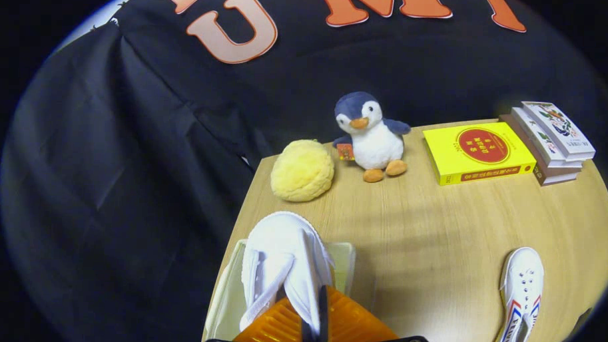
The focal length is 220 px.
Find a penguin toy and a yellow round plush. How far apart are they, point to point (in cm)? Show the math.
Penguin toy: at (370, 137), depth ≈ 43.0 cm
Yellow round plush: at (302, 170), depth ≈ 46.1 cm
Gap in the image plane ≈ 16.2 cm
Depth gap = 46.1 − 43.0 = 3.1 cm
Distance = √(gap in the image plane² + depth gap²) = √(16.2² + 3.1²) = 16.5 cm
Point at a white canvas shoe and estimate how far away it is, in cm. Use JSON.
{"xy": [284, 263], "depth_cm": 13.5}
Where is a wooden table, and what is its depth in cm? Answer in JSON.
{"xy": [433, 243], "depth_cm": 34.8}
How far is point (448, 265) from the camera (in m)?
0.311
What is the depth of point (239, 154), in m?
0.922
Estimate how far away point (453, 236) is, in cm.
33.9
